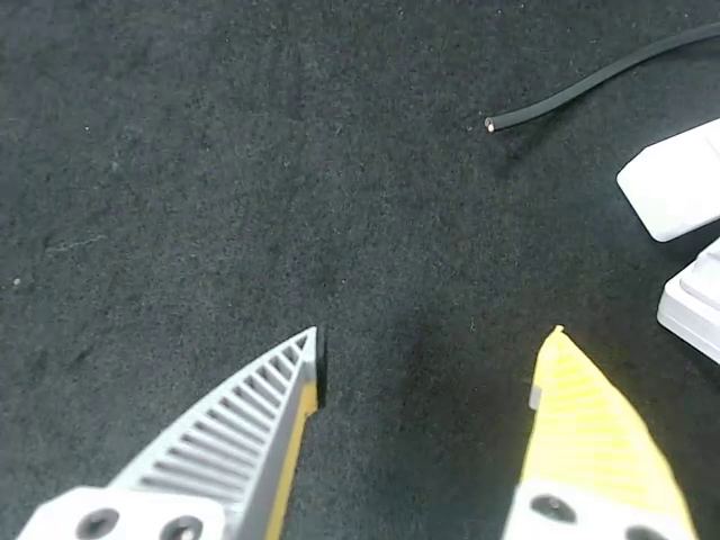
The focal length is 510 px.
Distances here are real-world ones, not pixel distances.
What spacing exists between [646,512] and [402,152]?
132mm

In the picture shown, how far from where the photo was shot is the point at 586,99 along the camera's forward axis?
0.182 metres

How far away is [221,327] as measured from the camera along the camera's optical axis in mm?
163

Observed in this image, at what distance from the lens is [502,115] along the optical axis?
172mm

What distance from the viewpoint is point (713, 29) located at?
18.7 centimetres

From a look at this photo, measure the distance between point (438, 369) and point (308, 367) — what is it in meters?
0.060

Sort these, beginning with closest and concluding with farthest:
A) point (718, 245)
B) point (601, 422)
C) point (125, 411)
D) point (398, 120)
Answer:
point (601, 422) < point (718, 245) < point (125, 411) < point (398, 120)

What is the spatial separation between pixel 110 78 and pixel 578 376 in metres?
0.183

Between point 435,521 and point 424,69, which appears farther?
point 424,69

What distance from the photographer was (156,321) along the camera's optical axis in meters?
0.164

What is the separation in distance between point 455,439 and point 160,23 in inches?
7.15

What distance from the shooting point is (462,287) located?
0.544 feet

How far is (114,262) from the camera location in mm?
169

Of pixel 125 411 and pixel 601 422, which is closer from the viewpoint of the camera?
pixel 601 422

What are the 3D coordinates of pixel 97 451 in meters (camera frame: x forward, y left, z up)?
(0.154, 0.079, -0.055)

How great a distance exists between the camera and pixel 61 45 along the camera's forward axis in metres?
0.190

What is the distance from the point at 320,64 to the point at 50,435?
15.3 cm

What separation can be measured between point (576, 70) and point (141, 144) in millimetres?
158

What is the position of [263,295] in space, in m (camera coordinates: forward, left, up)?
(0.166, 0.031, -0.008)

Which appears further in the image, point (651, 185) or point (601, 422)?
point (651, 185)

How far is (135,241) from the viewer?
6.73 inches

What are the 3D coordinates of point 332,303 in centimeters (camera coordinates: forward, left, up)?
(16.5, 0.9, -1.0)

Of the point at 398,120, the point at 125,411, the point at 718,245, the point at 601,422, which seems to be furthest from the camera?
the point at 398,120
